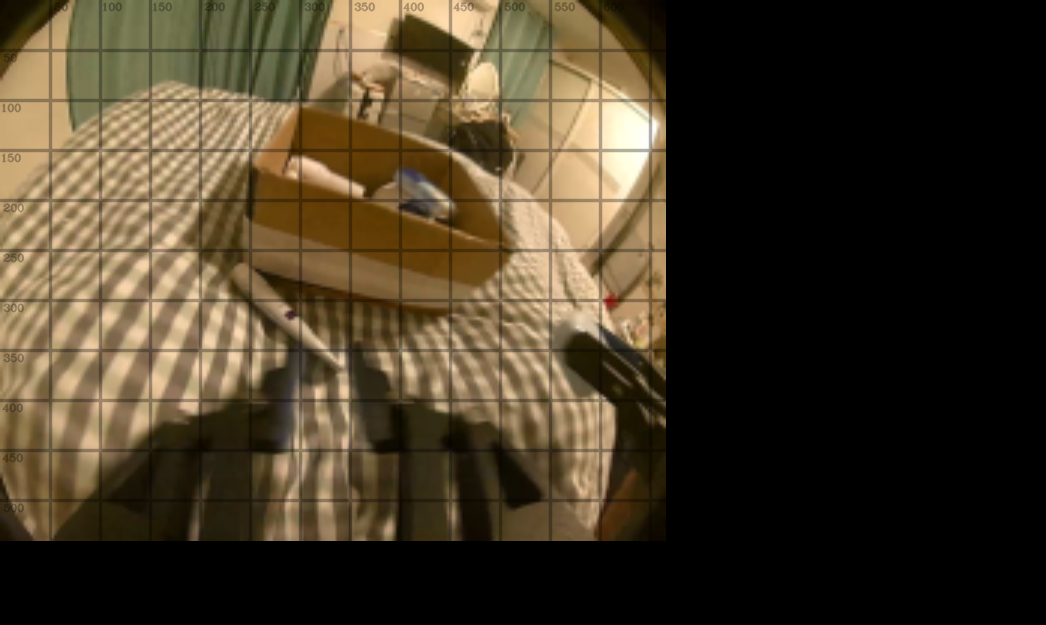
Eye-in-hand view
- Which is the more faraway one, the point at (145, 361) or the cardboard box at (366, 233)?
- The cardboard box at (366, 233)
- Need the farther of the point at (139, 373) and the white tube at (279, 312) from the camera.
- The white tube at (279, 312)
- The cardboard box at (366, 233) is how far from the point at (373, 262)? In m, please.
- 0.028 meters
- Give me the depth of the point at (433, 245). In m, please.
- 0.168 meters
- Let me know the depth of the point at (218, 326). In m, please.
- 0.144 meters
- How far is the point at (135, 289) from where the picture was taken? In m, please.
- 0.110 meters
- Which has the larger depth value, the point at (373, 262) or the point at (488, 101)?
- The point at (488, 101)
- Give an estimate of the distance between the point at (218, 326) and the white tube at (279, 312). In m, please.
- 0.054 meters
